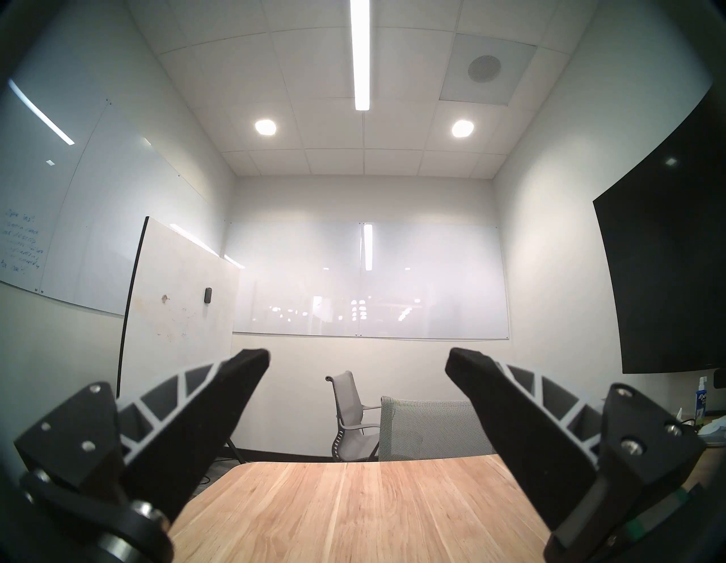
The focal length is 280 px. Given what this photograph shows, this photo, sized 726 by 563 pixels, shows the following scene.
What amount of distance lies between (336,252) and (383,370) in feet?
4.224

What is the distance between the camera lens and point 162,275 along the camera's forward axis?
167.4 centimetres

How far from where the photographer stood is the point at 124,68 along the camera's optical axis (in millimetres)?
1388

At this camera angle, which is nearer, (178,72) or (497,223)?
(178,72)

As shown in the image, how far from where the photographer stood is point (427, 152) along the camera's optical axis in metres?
2.721

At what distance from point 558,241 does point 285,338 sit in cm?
251.0

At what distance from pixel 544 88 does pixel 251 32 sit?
221.5 cm

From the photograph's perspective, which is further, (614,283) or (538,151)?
(538,151)

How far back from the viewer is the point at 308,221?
3036 millimetres

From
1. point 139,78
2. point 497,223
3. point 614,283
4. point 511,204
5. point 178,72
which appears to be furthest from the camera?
point 497,223

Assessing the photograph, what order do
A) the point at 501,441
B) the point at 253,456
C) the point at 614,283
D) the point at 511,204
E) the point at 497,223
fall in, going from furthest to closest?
the point at 497,223 → the point at 511,204 → the point at 253,456 → the point at 614,283 → the point at 501,441

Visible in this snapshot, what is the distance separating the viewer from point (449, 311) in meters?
2.713

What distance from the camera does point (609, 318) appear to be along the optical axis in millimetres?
1419

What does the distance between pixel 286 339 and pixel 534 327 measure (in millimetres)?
2269

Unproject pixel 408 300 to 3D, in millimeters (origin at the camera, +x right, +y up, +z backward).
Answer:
(479, -209, -2759)

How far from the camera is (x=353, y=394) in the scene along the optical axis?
6.233ft

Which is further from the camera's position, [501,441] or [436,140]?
[436,140]

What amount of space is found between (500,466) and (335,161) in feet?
9.626

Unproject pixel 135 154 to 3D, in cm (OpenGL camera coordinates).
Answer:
(-159.8, 88.5, -166.9)

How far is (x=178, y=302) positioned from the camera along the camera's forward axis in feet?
6.024

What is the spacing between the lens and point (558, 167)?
187.7 cm

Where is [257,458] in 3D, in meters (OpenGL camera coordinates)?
(-0.981, -1.691, -2.414)

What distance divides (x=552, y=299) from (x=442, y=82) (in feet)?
6.142
